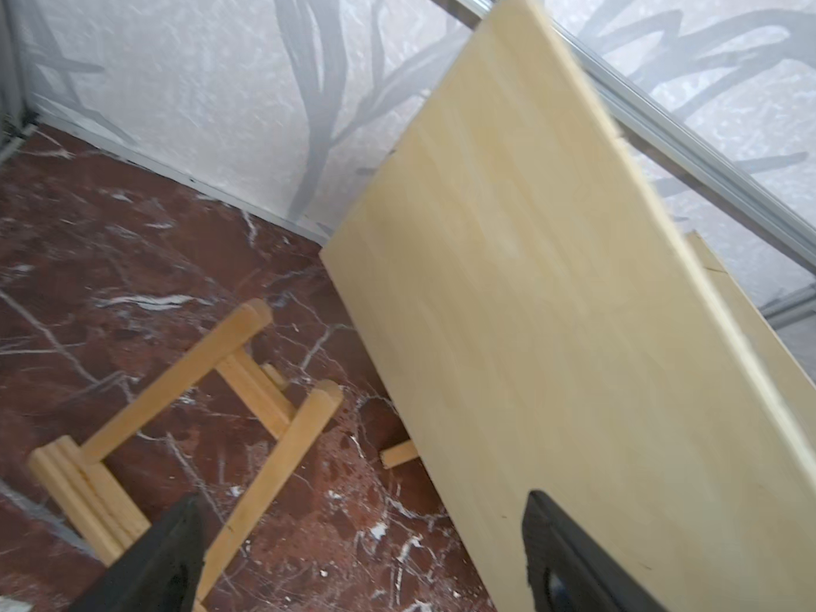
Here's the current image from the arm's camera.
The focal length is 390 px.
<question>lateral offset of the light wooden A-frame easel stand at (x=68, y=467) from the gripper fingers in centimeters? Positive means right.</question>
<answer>-24.3</answer>
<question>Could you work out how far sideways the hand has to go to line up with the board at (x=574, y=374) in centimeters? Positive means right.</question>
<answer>11.9</answer>
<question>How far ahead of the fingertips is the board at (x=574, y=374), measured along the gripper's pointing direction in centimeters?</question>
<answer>11.5</answer>
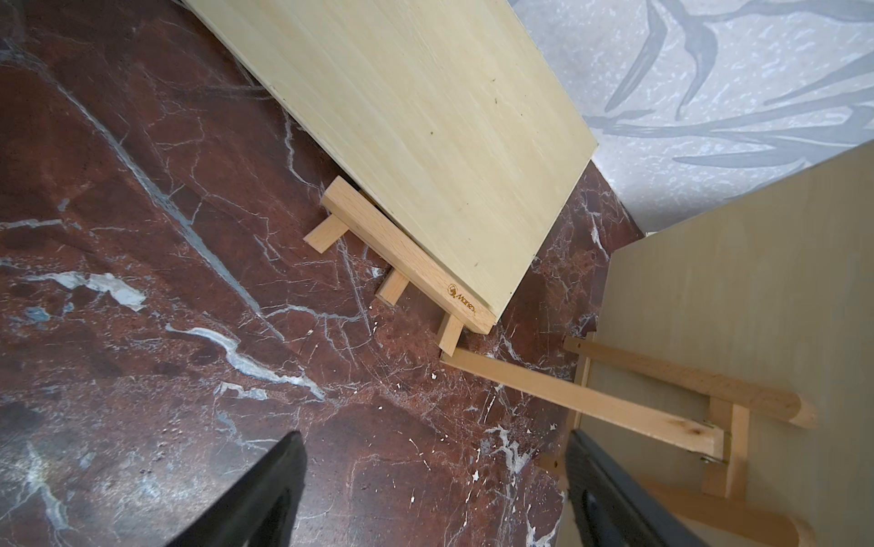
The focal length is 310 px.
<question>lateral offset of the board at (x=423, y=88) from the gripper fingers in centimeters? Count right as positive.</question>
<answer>-1.1</answer>
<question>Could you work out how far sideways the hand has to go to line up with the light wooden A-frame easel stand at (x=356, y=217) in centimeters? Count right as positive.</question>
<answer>-6.4</answer>
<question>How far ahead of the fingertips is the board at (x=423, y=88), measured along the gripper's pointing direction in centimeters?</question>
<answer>28.8</answer>
